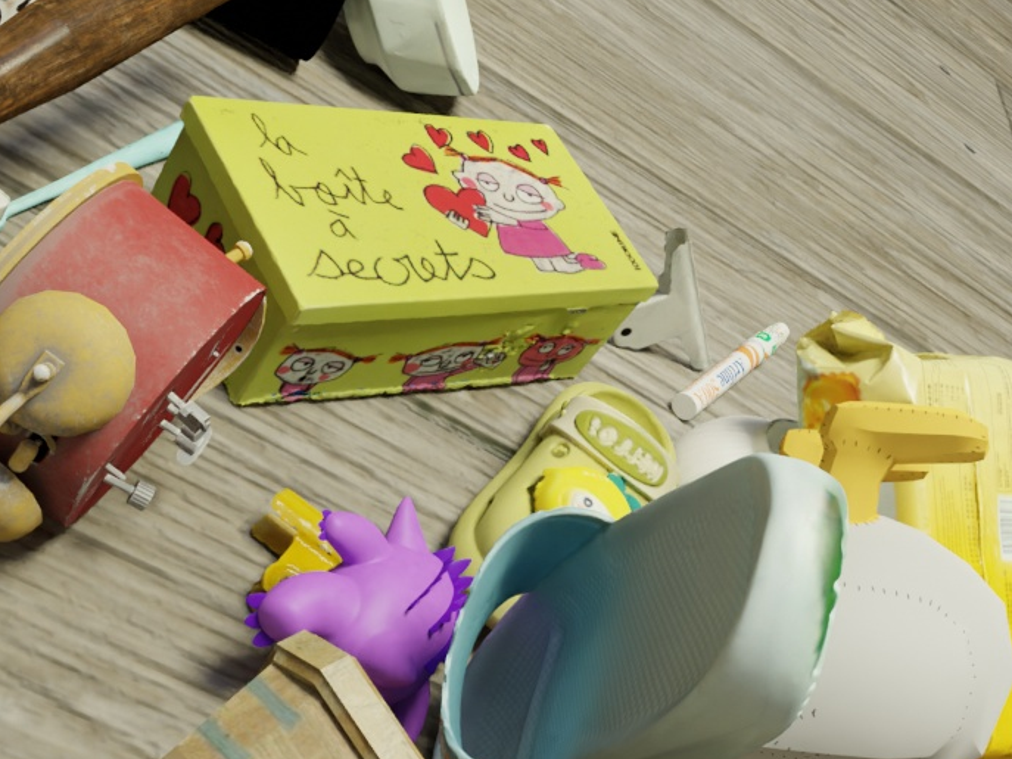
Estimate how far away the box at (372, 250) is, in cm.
65.1
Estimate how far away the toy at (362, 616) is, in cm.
50.7
